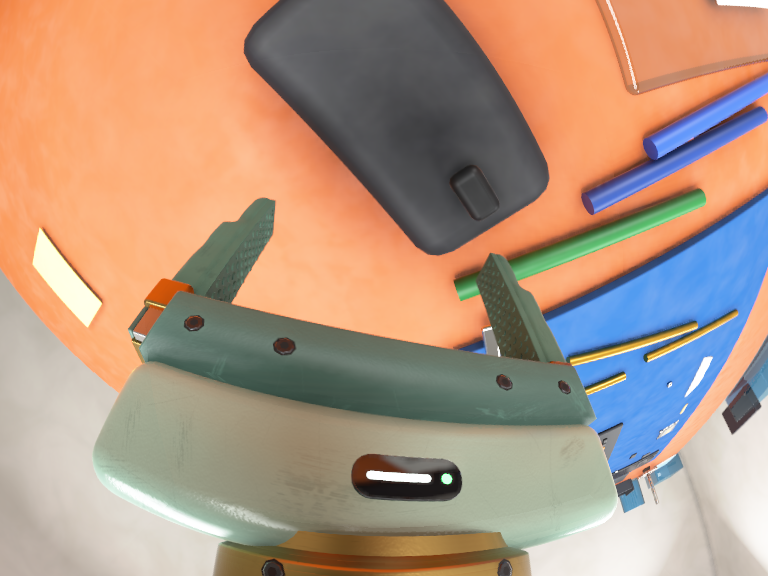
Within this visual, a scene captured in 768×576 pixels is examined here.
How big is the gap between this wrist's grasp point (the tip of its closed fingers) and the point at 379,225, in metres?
0.061

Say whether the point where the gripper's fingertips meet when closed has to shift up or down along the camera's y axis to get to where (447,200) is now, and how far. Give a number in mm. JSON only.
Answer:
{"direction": "up", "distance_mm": 23}

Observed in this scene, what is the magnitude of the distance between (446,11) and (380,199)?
107 millimetres

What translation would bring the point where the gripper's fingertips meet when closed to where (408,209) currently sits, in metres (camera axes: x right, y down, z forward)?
(0.014, -0.019, 0.009)

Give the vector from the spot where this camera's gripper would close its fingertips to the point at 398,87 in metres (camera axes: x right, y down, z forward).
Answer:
(0.007, -0.069, -0.031)

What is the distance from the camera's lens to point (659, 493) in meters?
1.320

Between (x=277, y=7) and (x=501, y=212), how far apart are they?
161 millimetres

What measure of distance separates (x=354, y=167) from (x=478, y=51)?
0.088m

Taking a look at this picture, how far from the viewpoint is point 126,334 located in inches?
11.47

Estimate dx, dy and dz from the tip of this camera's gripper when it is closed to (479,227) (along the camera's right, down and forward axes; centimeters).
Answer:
(5.5, -1.1, 1.6)

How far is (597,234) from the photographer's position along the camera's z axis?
192 mm

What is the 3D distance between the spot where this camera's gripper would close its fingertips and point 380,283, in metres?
0.091

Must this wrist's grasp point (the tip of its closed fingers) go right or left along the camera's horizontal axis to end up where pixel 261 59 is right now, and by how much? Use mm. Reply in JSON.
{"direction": "left", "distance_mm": 58}

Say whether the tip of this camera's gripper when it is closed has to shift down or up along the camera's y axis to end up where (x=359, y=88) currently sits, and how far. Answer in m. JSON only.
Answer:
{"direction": "up", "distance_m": 0.069}

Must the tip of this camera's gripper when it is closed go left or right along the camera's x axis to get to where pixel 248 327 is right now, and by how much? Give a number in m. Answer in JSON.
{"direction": "left", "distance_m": 0.028}

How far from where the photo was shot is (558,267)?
0.228 m

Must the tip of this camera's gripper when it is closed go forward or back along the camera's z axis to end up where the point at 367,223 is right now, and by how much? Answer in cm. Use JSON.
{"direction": "forward", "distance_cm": 5.7}

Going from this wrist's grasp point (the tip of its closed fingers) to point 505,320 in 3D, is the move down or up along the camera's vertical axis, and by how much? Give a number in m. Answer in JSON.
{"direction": "down", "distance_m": 0.037}

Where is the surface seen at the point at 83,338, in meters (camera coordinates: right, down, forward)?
(-0.471, 0.079, 0.307)

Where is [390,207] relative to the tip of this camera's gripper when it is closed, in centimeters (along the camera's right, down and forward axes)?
(0.4, -2.1, 1.2)
